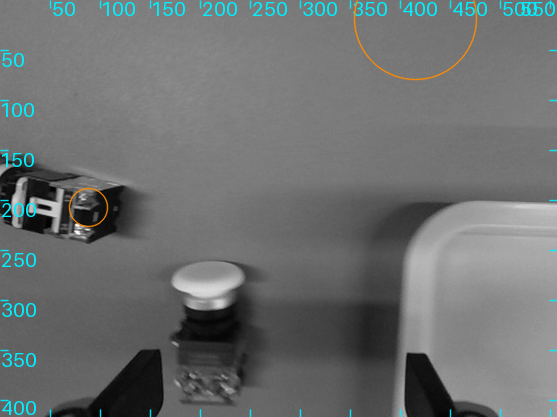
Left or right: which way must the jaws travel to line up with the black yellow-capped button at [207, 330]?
Left
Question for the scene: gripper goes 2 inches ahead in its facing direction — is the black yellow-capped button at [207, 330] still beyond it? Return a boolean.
True
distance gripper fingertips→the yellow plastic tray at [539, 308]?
6.7 inches
